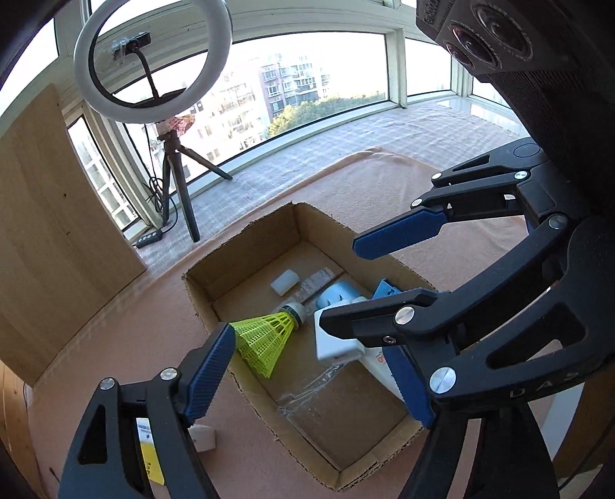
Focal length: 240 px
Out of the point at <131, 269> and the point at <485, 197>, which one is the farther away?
point at <131, 269>
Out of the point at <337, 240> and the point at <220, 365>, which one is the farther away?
point at <337, 240>
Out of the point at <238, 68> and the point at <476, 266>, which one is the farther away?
point at <238, 68>
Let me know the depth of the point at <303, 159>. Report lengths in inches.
19.8
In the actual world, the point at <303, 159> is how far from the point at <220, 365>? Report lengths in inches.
19.5
